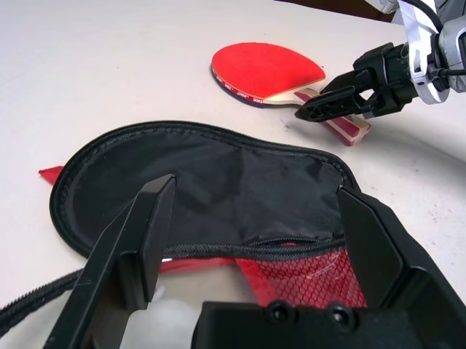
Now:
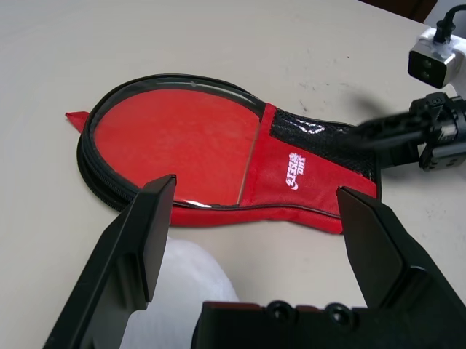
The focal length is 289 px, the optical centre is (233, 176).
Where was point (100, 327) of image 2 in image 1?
on the gripper
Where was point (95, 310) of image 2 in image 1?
on the gripper
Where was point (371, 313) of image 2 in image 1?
on the gripper
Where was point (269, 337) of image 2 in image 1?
on the gripper
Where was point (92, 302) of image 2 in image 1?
on the gripper
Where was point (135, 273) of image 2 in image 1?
on the gripper
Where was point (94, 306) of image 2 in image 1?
on the gripper
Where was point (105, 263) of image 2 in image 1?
on the gripper
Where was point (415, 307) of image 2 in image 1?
on the gripper
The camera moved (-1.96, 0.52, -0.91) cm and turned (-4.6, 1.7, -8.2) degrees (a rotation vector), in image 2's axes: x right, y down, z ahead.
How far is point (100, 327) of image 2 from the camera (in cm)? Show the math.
Match in image 1: it moves with the camera, so can't triangulate
Depth by eye ≈ 6.6 cm
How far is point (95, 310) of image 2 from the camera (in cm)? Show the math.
Match in image 1: it moves with the camera, so can't triangulate
Depth by eye ≈ 6.3 cm
